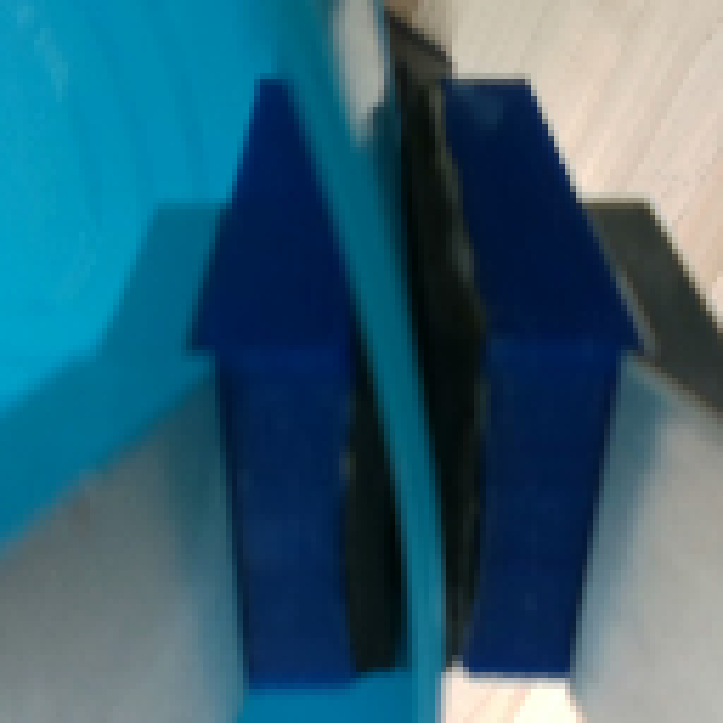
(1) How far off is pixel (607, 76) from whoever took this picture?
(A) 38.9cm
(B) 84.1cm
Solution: A
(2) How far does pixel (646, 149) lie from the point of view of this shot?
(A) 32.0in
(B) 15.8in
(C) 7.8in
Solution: B
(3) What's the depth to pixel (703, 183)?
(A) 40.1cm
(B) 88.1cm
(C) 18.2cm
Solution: A
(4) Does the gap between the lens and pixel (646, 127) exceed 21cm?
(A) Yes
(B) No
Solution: A
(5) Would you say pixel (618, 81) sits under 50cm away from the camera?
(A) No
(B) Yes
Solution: B
